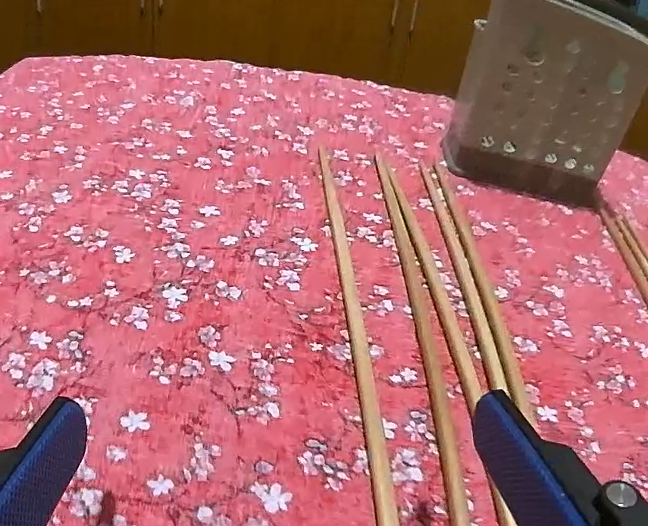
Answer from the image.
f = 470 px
Q: Which is the more faraway one, pixel (153, 311) or the beige perforated holder @ (548, 106)?
A: The beige perforated holder @ (548, 106).
Q: camera to pixel (504, 133) distance pls
A: 309mm.
Q: How far is the beige perforated holder @ (548, 106) to pixel (45, 468)?
A: 339mm.
Q: Estimate the distance from the camera to pixel (579, 422).
A: 186mm.
Q: Is the gap between the camera and pixel (45, 468) smaller than 40mm?
A: No.
